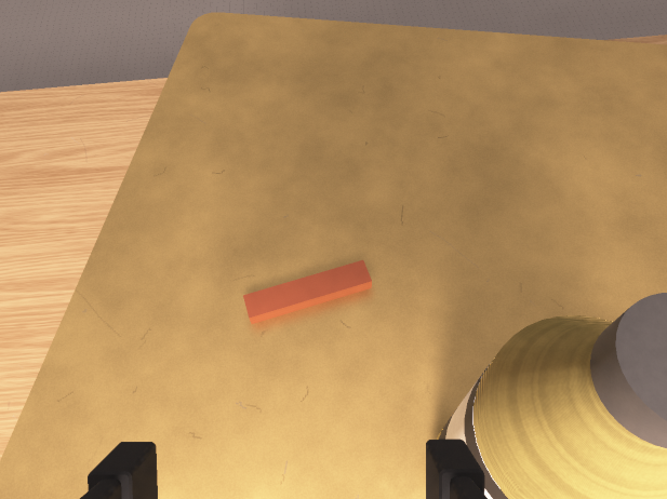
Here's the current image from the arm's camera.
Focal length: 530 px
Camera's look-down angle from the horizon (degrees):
59°
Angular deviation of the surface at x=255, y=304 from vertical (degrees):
90°
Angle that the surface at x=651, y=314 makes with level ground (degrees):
0°
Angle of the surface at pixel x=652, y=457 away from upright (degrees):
29°
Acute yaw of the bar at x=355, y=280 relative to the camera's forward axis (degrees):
74°
